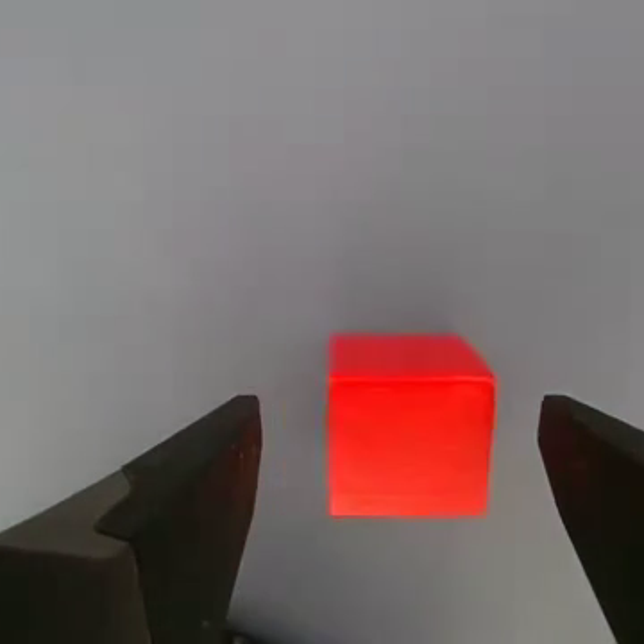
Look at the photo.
> Is the small pink-red block small enough across to fit a 1.7 centimetres opening?
no
